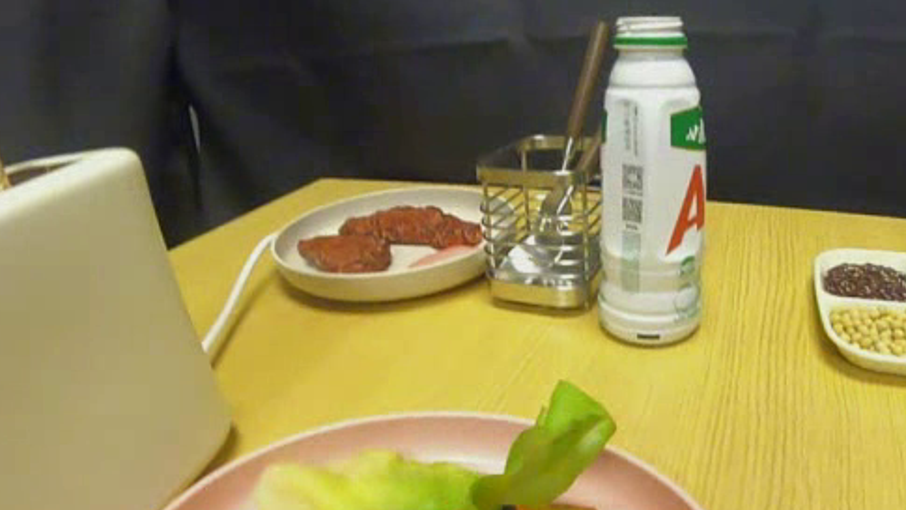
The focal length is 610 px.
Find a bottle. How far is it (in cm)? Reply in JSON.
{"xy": [649, 299], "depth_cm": 33.5}
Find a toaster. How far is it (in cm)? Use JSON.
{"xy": [8, 430], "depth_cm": 15.5}
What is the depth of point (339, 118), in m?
0.75
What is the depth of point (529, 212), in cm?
39.2
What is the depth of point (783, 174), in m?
0.59
